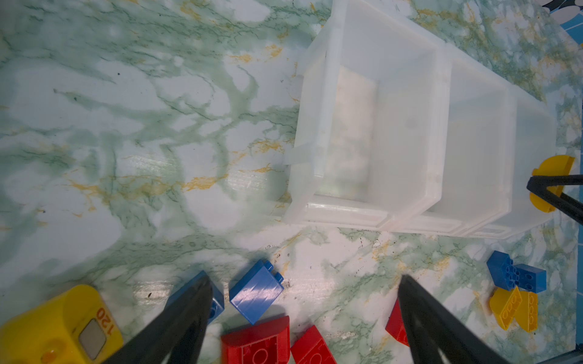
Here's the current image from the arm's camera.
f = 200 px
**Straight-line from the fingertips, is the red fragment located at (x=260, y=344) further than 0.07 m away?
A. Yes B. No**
A

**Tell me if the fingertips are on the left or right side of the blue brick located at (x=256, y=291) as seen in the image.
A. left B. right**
B

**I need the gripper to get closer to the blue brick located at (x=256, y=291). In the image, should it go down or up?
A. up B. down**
B

